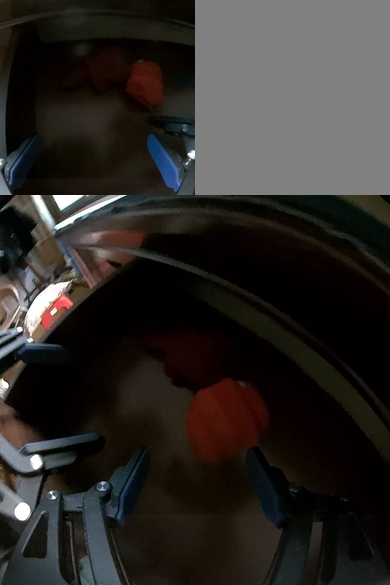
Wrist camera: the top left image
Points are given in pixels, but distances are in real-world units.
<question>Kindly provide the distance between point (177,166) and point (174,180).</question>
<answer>About 1.0 centimetres.</answer>
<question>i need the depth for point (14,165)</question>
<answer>About 6.6 centimetres.</answer>
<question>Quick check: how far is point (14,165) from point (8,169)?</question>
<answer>About 0.7 centimetres.</answer>
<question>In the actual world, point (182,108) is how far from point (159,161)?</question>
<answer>About 15.4 centimetres.</answer>
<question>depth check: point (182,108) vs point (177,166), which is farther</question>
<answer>Point (182,108).</answer>
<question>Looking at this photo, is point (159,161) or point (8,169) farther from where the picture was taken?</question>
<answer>Point (159,161).</answer>
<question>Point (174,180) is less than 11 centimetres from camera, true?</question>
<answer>Yes.</answer>
